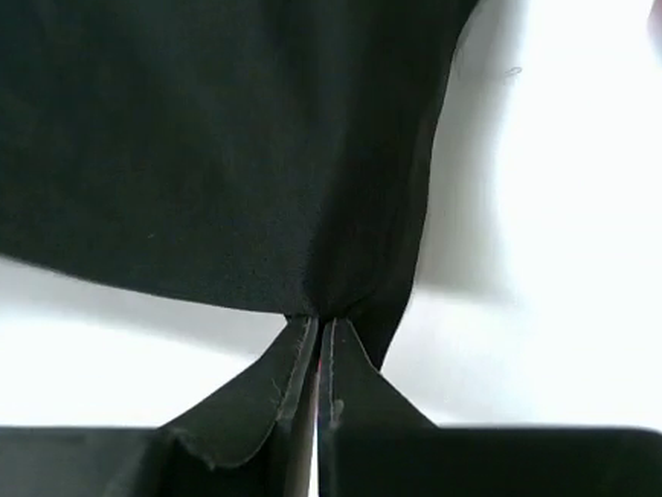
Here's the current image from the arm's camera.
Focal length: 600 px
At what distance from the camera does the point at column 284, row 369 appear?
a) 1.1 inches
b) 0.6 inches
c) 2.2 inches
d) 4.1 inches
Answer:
d
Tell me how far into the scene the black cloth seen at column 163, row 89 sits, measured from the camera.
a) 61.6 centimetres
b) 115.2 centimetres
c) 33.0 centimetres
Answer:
c
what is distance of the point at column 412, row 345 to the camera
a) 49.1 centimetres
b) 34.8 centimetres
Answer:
b
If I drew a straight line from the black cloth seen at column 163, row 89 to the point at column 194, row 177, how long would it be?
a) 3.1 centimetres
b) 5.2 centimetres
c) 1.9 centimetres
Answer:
b
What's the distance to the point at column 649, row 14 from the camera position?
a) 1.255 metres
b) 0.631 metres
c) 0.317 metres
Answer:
c
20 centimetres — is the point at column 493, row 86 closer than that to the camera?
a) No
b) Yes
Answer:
a
